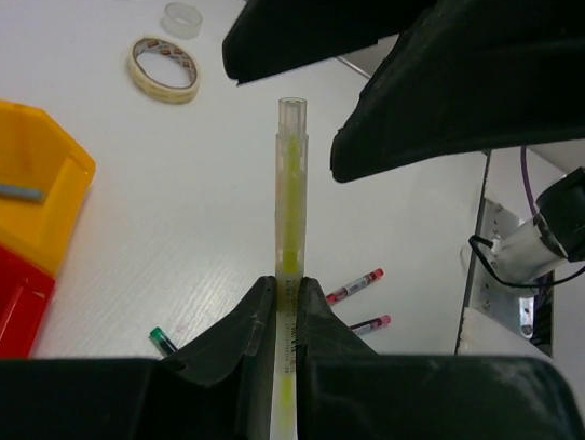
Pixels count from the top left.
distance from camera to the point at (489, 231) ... 58.0 cm
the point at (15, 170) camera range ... 37.4 cm
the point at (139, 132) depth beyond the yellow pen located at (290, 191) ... 33.9 cm
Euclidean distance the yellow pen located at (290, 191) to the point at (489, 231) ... 53.3 cm
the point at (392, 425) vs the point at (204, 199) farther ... the point at (204, 199)
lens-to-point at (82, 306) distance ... 34.1 cm
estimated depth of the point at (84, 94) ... 46.6 cm
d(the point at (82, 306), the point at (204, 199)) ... 15.9 cm
